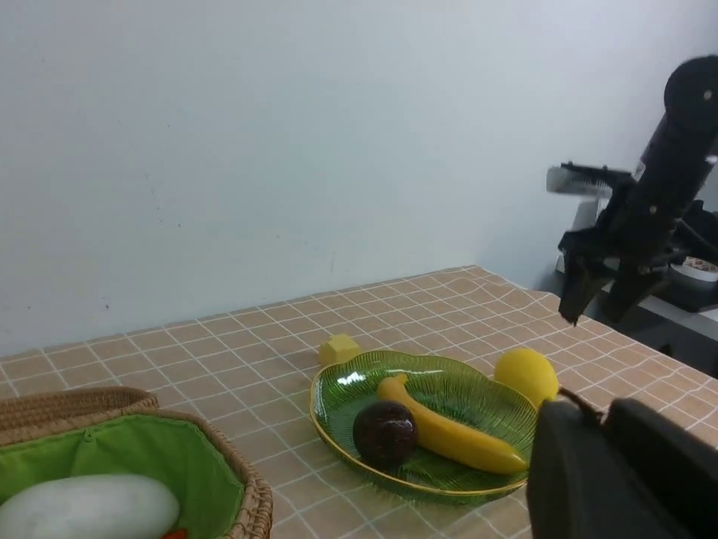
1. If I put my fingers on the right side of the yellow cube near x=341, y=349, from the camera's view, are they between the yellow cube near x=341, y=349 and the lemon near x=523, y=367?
yes
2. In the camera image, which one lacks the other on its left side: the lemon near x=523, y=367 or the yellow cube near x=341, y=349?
the yellow cube
